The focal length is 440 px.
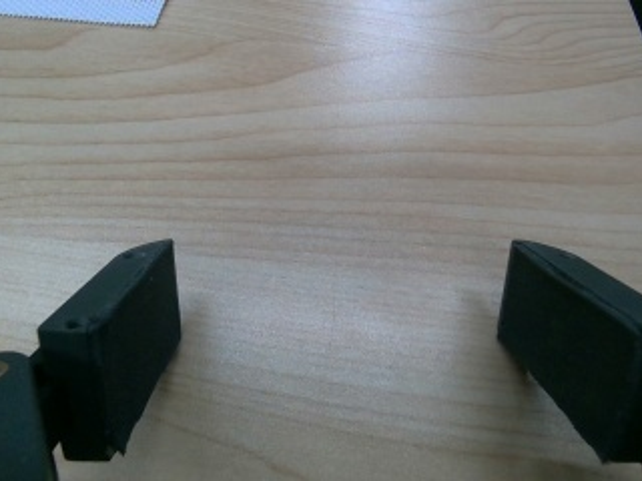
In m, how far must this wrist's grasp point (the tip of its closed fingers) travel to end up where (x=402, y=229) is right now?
0.02

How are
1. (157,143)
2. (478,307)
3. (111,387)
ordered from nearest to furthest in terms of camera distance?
(111,387)
(478,307)
(157,143)

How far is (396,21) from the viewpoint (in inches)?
6.31

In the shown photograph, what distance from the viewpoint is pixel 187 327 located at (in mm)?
102

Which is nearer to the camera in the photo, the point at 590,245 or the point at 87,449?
the point at 87,449

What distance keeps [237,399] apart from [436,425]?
0.04 meters

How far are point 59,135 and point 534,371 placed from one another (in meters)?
0.14

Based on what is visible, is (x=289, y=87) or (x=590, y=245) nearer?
(x=590, y=245)

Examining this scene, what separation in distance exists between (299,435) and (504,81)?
0.415 feet

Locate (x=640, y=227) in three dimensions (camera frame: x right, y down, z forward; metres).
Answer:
(0.086, -0.003, 0.119)

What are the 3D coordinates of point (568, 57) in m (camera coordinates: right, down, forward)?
(0.086, -0.064, 0.153)

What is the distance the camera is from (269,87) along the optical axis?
14.2 cm

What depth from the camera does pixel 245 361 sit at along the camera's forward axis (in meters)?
0.10

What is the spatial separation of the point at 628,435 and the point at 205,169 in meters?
0.11

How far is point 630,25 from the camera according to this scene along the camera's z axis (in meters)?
0.16

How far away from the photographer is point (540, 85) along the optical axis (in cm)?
14.5

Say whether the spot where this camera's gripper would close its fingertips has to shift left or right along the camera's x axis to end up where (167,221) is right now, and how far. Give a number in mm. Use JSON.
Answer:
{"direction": "left", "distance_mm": 46}

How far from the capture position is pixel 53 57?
146 millimetres

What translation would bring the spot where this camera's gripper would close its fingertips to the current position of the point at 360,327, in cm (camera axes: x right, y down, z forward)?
(0.5, 1.4, -0.9)

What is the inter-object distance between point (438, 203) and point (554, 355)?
0.06 metres

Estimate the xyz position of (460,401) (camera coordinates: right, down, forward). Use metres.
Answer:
(0.030, 0.035, 0.096)

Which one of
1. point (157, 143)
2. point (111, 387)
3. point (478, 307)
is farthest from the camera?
point (157, 143)

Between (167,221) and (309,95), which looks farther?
(309,95)

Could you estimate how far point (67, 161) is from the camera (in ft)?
0.41

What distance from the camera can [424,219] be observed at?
11.9 cm

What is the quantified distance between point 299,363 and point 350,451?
0.069ft

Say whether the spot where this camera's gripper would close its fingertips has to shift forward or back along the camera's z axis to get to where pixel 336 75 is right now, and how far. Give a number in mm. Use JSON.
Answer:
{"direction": "forward", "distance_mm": 33}
